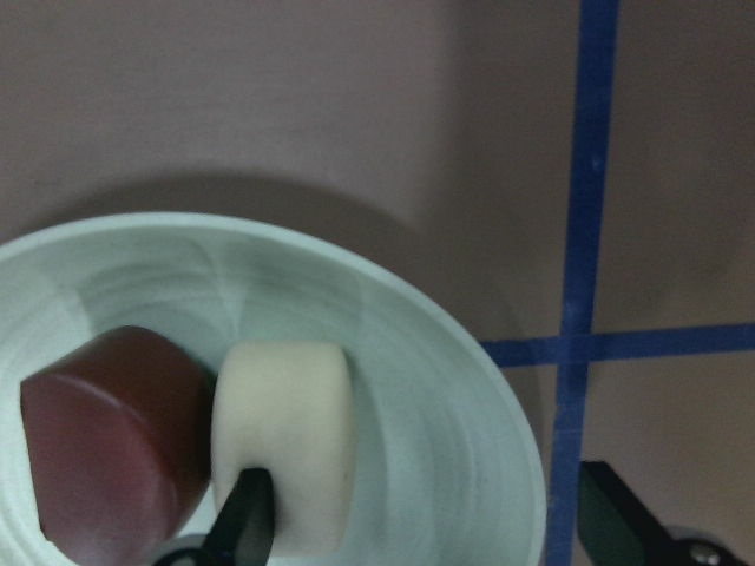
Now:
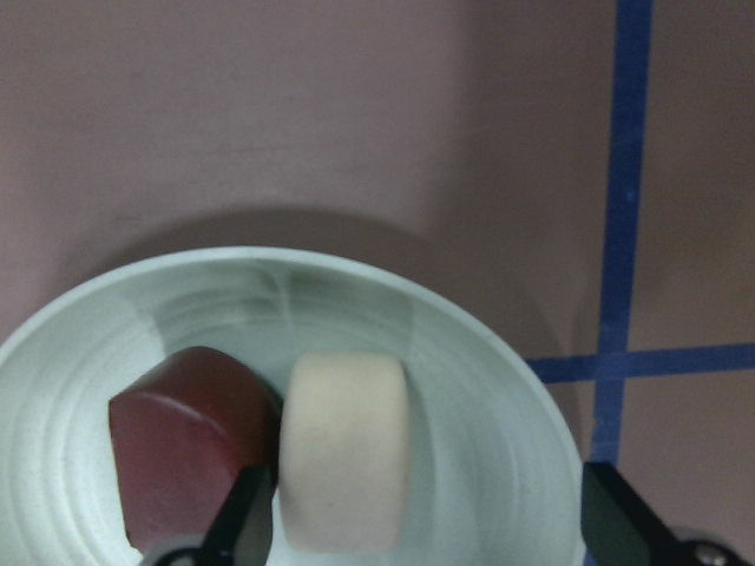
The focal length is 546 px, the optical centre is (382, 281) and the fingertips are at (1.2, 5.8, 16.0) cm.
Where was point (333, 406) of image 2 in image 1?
[266, 399]
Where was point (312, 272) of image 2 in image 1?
[248, 245]
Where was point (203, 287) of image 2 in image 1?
[130, 259]
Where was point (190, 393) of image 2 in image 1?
[110, 378]
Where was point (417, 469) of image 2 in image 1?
[365, 459]
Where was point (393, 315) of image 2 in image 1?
[340, 292]
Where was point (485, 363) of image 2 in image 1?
[440, 346]
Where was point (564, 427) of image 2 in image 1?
[522, 416]
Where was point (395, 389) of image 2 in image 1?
[335, 381]
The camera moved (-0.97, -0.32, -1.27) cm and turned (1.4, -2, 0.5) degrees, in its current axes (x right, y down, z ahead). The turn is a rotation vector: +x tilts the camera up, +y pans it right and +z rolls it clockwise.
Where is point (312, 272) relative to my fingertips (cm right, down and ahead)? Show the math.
Match in image 1: (248, 245)
Lens distortion: small
Corrected for the turn = (248, 245) rotated by (-1.4, 2, -0.5) degrees = (268, 260)
Disparity in x = 268 - 312 = -44 px
Pixels from centre = 268 - 382 = -114 px
Depth = (focal length * move right - pixels from centre * move ahead) / disparity = (546 * (-0.97) - (-114) * (-1.27)) / (-44) = (-529.62 - 144.78) / (-44) = -674.4 / (-44) = 15.3 cm
Right of the camera = (x - centre x) * depth / focal length = (312 - 382) * 15.3 / 546 = -2.0 cm
Down from the camera = (y - centre y) * depth / focal length = (272 - 281) * 15.3 / 546 = -0.3 cm
From the fingertips = (right, down, depth) - fingertips = (-2.0, -0.3, 15.3) - (1.2, 5.8, 16.0) = (-3.2, -6.1, -0.7) cm
Between the fingers? no
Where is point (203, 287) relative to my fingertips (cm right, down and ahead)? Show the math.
Match in image 1: (130, 259)
Lens distortion: small
Corrected for the turn = (130, 259) rotated by (-1.4, 2, -0.5) degrees = (153, 275)
Disparity in x = 153 - 203 = -50 px
Pixels from centre = 153 - 382 = -229 px
Depth = (focal length * move right - pixels from centre * move ahead) / disparity = (546 * (-0.97) - (-229) * (-1.27)) / (-50) = (-529.62 - 290.83) / (-50) = -820.45 / (-50) = 16.4 cm
Right of the camera = (x - centre x) * depth / focal length = (203 - 382) * 16.4 / 546 = -5.4 cm
Down from the camera = (y - centre y) * depth / focal length = (287 - 281) * 16.4 / 546 = 0.2 cm
From the fingertips = (right, down, depth) - fingertips = (-5.4, 0.2, 16.4) - (1.2, 5.8, 16.0) = (-6.6, -5.6, 0.4) cm
Between the fingers? no
